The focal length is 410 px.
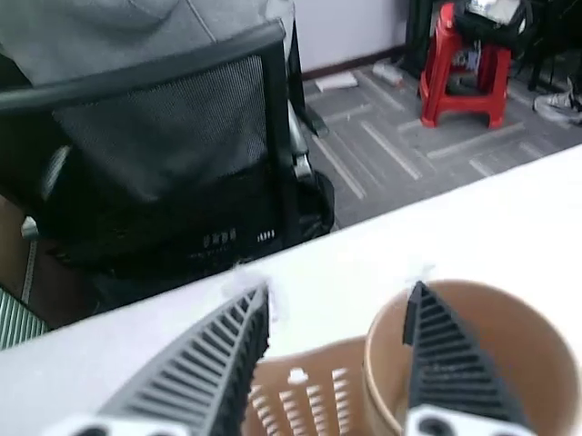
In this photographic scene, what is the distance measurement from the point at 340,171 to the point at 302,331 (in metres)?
1.22

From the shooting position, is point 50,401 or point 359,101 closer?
point 50,401

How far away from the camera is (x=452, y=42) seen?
1.51 m

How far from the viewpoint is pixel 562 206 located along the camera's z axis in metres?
0.46

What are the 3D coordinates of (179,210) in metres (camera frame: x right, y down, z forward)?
(-0.191, -0.015, 0.701)

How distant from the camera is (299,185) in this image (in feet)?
2.49

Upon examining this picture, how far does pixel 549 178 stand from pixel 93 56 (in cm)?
57.5

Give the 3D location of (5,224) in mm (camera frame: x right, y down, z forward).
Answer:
(-706, 14, 1017)

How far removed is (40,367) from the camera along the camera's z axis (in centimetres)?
40.2

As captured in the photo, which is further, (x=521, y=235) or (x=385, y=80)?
(x=385, y=80)

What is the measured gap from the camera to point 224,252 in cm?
76.5

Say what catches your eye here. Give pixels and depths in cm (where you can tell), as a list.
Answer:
- top cup [518, 355]: 17.6 cm
- basket [300, 400]: 24.1 cm
- black mesh chair [165, 154]
- red stool [440, 71]: 158.4 cm

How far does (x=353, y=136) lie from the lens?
170.7 cm

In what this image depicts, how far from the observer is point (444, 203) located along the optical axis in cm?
48.2

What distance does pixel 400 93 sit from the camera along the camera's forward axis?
6.251 ft

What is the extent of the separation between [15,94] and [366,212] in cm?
110.0

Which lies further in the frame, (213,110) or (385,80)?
(385,80)

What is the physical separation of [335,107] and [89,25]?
148.8cm
